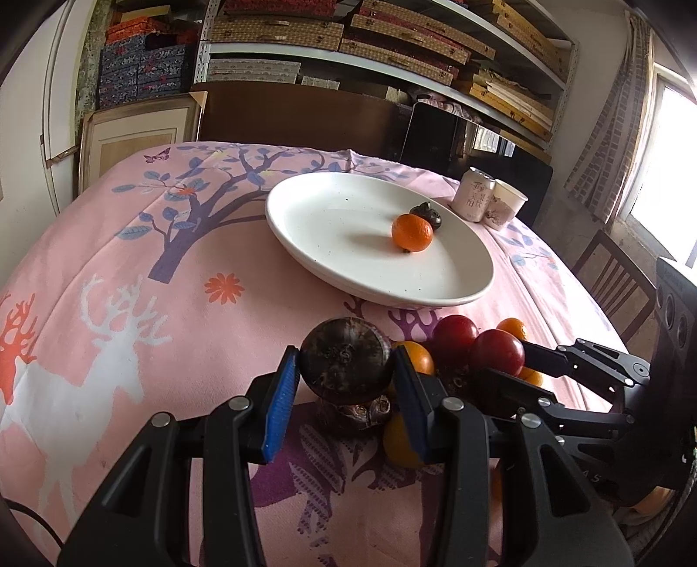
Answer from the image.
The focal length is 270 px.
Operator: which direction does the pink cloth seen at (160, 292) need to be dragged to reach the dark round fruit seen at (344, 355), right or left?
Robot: right
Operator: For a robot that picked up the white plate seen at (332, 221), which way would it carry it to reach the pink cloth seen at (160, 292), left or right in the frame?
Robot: left
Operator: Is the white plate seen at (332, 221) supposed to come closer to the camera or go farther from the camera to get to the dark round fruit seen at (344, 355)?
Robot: closer
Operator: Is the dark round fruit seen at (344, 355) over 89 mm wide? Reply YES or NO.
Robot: NO
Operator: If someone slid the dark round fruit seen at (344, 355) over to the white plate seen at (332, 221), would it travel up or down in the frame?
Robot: up
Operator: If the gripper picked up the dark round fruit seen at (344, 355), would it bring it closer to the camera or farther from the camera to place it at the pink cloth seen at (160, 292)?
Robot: farther
